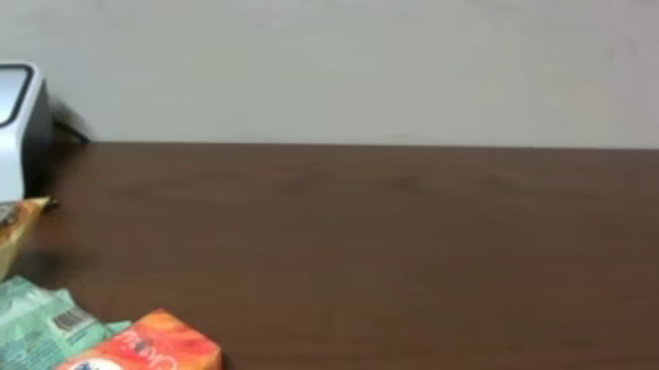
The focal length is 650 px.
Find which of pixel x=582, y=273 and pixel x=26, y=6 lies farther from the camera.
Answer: Pixel x=26, y=6, it's more distant.
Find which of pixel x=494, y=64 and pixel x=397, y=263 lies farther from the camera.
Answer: Pixel x=494, y=64, it's more distant.
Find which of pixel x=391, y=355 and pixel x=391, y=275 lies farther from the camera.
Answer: Pixel x=391, y=275, it's more distant.
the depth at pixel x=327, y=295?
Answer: About 40.2 centimeters from the camera.
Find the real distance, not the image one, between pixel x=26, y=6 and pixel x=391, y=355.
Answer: 43.7 centimeters or so.
